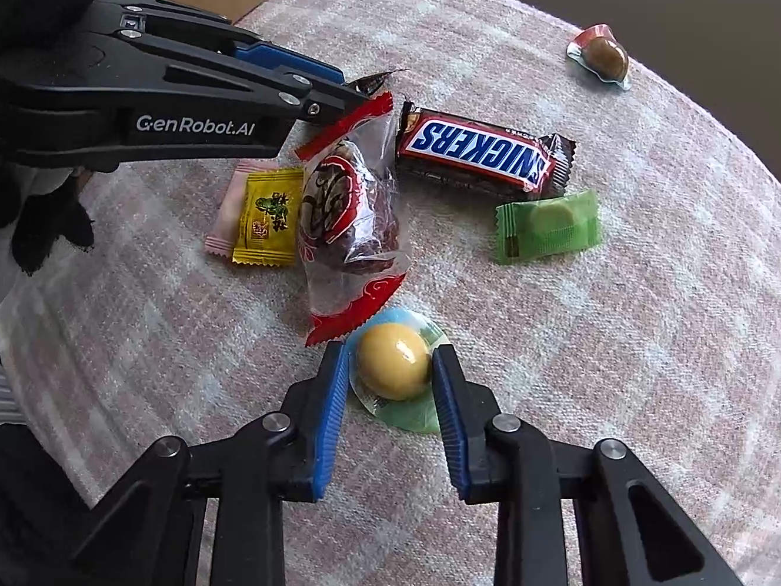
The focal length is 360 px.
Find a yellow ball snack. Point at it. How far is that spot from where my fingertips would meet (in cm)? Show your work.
Where the fingertips would meet: pixel (388, 362), depth: about 12.9 cm
Yellow ball snack: pixel (391, 351), depth: about 11.7 cm
Forward = object depth - fingertip depth = 11.7 - 12.9 = -1.2 cm
Right of the fingertips: about 0.1 cm
Down from the fingertips: about -0.7 cm
Total distance = sqrt(forward^2 + right^2 + down^2) = sqrt((-1.2)^2 + 0.1^2 + (-0.7)^2) = 1.4 cm
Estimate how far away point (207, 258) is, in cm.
15.5
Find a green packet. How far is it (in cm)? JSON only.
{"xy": [551, 226], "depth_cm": 12.7}
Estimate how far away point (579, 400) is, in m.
0.119
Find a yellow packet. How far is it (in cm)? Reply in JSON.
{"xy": [273, 194], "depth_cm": 15.1}
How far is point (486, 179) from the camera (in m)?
0.130
